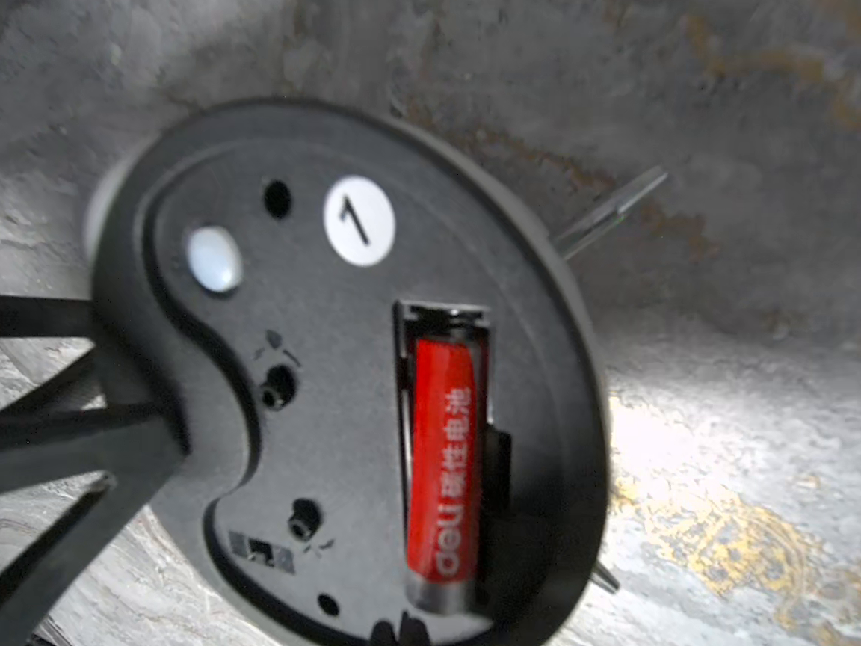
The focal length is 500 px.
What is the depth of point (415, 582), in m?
0.095
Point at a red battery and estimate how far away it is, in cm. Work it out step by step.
Position in the image: (448, 385)
Edges: (441, 613), (450, 337)
Apparent size = sqrt((450 - 441)^2 + (613 - 337)^2) = 276 px
True size: about 4.9 cm
Depth = focal length * true size / apparent size = 500 * 4.9 / 276 = 8.9 cm
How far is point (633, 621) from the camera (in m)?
0.146
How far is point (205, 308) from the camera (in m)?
0.107
